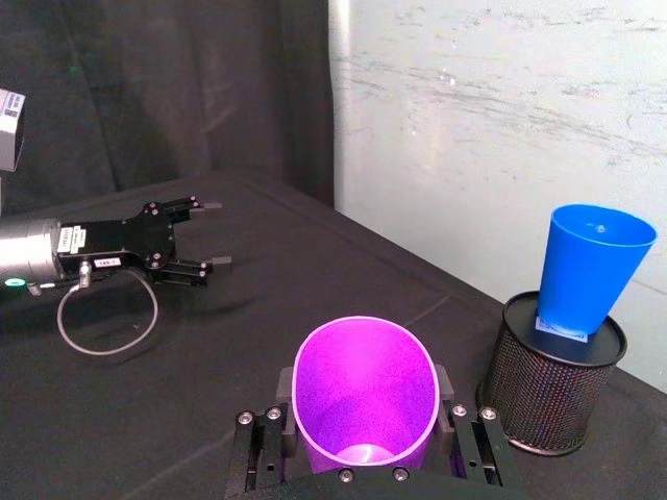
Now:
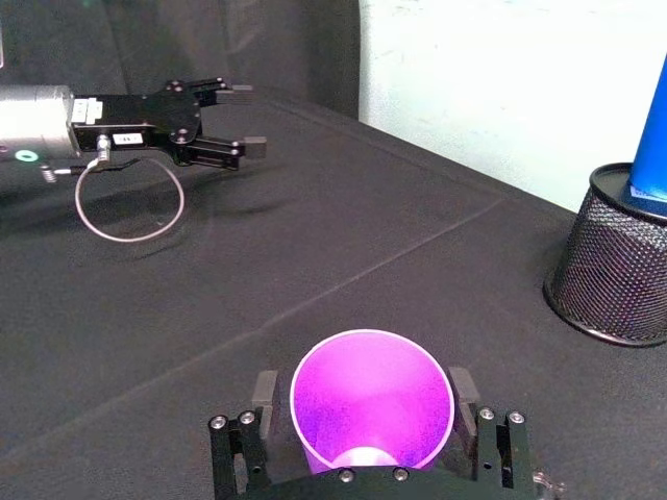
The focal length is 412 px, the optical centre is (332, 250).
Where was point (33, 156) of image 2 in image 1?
[21, 282]
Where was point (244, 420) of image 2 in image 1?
on the gripper
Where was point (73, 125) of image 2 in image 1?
[58, 255]
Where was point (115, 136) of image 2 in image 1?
[95, 261]
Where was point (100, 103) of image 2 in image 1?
[84, 231]
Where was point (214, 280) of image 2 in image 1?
[182, 389]
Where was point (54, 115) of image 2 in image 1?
[42, 247]
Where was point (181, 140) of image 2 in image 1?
[155, 265]
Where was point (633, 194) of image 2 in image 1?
[537, 326]
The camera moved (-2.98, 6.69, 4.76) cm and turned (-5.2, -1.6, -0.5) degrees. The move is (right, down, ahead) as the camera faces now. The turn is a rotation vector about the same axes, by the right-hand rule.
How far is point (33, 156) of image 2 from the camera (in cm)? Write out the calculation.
Same point in image 1: (21, 282)
Lens distortion: small
Corrected for the turn = (21, 282) rotated by (5.2, 1.6, 0.5) degrees = (39, 242)
Shift in y = 242 − 156 = 86 px
Pixels from centre = 242 − 250 = -8 px
Depth = (focal length × move down − pixels from centre × move ahead) ÷ shift = (412 × 6.69 − (-8) × 4.76) ÷ 86 = (2756.28 − (-38.08)) ÷ 86 = 2794.36 ÷ 86 = 32.5 cm
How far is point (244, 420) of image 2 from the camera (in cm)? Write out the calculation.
Same point in image 1: it moves with the camera, so can't triangulate
Depth ≈ 13.8 cm
